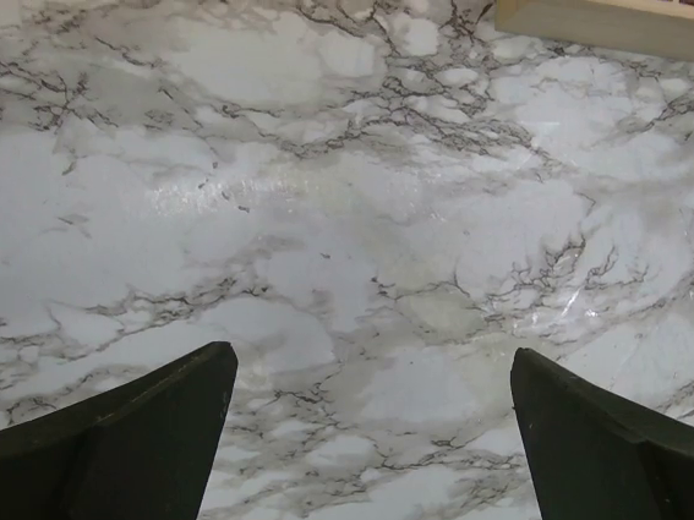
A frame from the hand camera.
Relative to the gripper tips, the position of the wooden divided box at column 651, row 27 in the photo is higher.
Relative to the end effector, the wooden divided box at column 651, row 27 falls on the right.
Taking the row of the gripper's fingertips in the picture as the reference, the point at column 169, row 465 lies below it.
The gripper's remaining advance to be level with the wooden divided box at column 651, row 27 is 21 centimetres.
